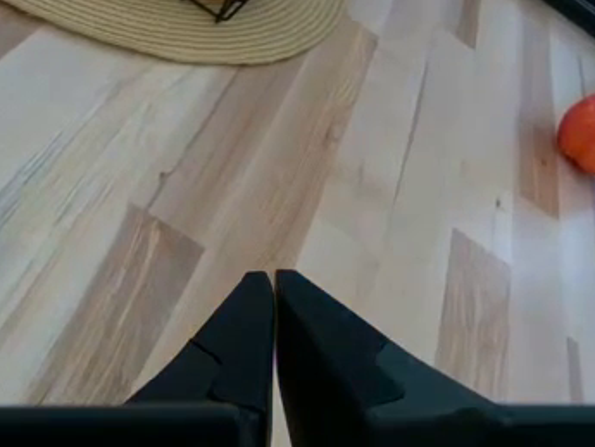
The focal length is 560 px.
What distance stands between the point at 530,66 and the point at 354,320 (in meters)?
0.546

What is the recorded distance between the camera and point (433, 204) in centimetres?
36.9

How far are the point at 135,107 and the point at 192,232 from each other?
0.247 feet

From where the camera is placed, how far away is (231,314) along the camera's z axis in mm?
84

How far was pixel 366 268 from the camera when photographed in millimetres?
309

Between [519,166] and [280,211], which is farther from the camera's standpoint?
[519,166]

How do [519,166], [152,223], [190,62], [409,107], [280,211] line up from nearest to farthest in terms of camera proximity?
1. [152,223]
2. [280,211]
3. [190,62]
4. [409,107]
5. [519,166]

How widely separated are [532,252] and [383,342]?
1.147 ft

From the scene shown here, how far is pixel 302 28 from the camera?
393 mm

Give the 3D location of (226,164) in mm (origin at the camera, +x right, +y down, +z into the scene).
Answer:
(-38, -31, 292)

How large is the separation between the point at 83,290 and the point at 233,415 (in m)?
0.200

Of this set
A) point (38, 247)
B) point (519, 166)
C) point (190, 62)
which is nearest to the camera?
point (38, 247)

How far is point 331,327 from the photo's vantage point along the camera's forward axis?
8.2cm

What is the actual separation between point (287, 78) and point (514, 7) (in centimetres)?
38.4

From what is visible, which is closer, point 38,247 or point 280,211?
point 38,247

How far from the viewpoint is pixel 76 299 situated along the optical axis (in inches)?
8.42

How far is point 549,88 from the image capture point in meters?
0.554

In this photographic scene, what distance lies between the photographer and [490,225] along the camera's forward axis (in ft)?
1.276

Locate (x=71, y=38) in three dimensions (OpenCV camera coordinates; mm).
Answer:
(-120, -98, 280)

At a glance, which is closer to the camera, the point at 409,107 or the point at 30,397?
the point at 30,397

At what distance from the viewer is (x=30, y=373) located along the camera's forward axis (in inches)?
7.55

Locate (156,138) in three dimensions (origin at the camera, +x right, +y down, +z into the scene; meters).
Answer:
(-0.072, -0.043, 0.276)

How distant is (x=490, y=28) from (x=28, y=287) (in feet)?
1.663
